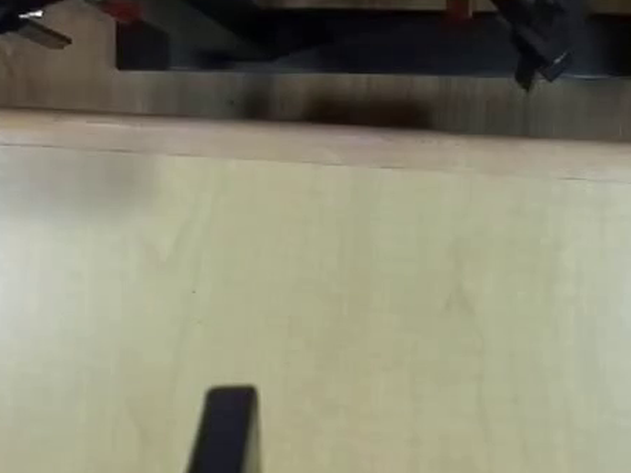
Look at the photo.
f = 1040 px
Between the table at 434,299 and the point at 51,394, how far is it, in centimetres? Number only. 25.6
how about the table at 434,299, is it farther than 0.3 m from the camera yep
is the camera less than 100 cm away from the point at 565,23 yep
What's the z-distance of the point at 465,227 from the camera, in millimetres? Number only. 635
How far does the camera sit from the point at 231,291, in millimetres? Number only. 658
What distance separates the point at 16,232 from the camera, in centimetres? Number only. 67.9
